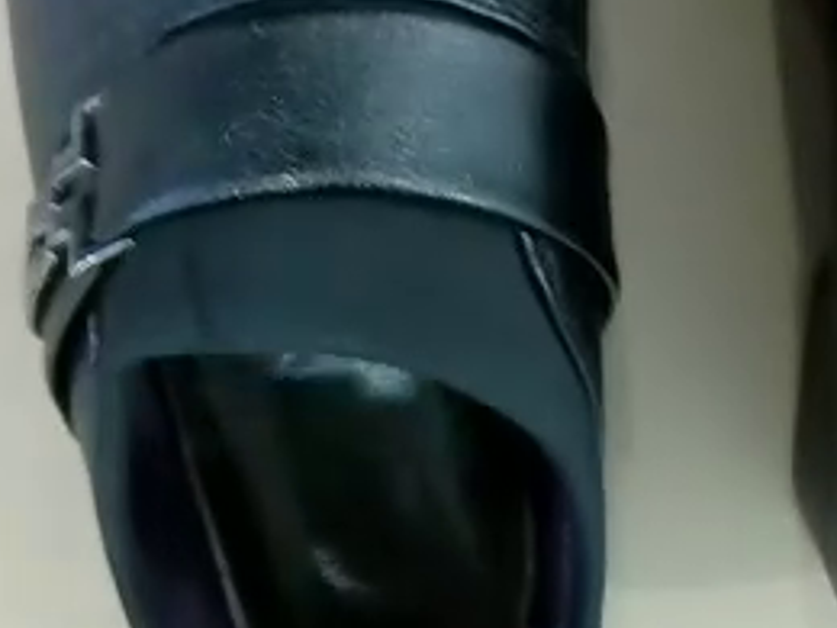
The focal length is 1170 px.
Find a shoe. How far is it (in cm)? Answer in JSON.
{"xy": [323, 243], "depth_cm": 11.9}
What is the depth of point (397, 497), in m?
0.186
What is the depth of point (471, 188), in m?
0.126
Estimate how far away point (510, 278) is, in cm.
13.0
